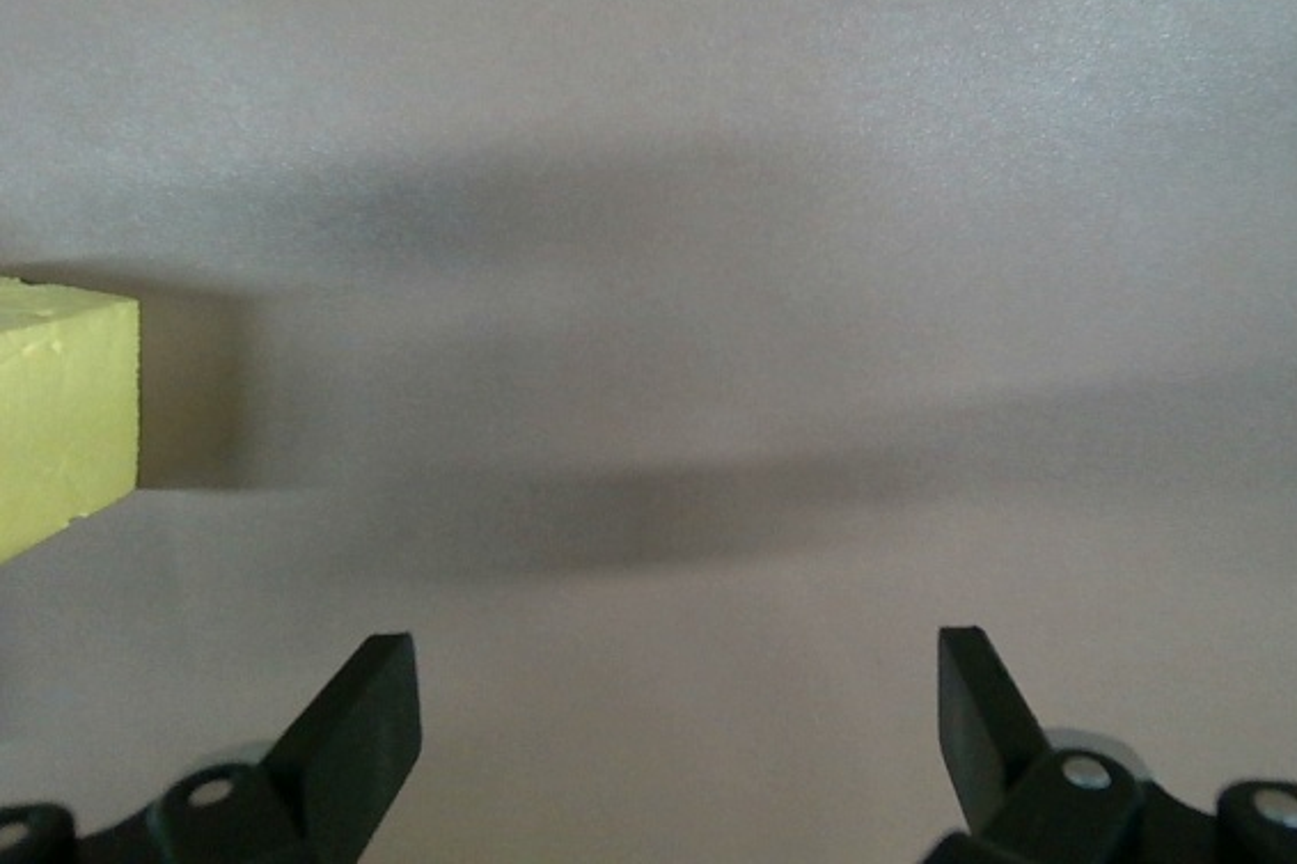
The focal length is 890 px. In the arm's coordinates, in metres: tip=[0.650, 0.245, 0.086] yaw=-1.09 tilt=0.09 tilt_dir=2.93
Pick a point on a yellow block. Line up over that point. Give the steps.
Yellow block: pixel (69, 342)
Going straight down, the gripper lands at: (716, 468)
Error right in the picture ≈ -0.165 m
Error up in the picture ≈ 0.042 m
Picture right, in the arm's axes = (cos(yaw), sin(yaw)) = (cos(-1.09), sin(-1.09)) = (0.462, -0.887)
Picture up, in the arm's axes = (-sin(yaw), cos(yaw)) = (0.887, 0.462)
Move = error right * picture right + error up * picture up = -0.165 * (0.462, -0.887) + 0.042 * (0.887, 0.462) = (-0.039, 0.166) m
Goal = tip + move = (0.650, 0.245) + (-0.039, 0.166) = (0.611, 0.411) m
Distance to move = sqrt((-0.039)^2 + 0.166^2) = 0.171 m
Lined up already (within 0.02 m)? 0.171 >= 0.02, so no
